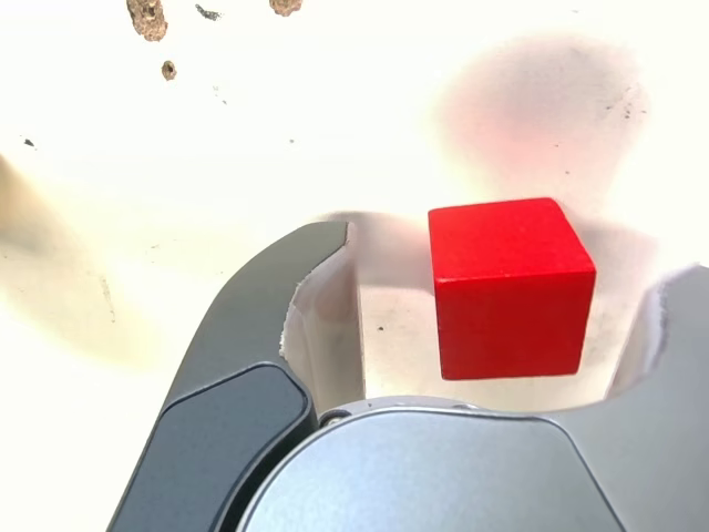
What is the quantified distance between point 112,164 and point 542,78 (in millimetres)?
138

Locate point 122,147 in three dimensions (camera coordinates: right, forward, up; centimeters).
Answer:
(-7.6, 14.3, 3.9)

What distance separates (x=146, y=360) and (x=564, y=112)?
0.200 m

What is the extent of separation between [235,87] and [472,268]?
86mm

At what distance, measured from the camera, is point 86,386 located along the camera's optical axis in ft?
0.727

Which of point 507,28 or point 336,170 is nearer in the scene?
point 507,28

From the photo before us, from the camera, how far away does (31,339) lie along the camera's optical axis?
0.670 feet

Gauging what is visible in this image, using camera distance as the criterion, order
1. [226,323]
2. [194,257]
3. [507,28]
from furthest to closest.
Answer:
[194,257]
[507,28]
[226,323]

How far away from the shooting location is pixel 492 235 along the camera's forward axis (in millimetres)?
123

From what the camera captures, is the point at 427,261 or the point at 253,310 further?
the point at 427,261

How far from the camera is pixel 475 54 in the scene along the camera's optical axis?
11.7 cm

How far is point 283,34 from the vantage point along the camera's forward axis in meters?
0.118

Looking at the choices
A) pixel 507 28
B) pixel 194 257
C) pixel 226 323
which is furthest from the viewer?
pixel 194 257

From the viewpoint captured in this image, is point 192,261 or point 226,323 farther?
point 192,261

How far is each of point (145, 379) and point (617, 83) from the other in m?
0.226

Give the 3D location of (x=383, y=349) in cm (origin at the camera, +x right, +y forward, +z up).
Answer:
(1.4, 18.5, -3.6)

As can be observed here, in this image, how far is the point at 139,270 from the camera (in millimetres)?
173

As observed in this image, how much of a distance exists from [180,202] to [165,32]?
0.054 metres

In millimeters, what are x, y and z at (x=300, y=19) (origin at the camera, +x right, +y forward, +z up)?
(-14, 116, 67)

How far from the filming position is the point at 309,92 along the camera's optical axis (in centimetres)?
12.7

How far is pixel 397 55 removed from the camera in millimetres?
119

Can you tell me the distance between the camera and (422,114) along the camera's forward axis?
128mm

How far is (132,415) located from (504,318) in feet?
0.690
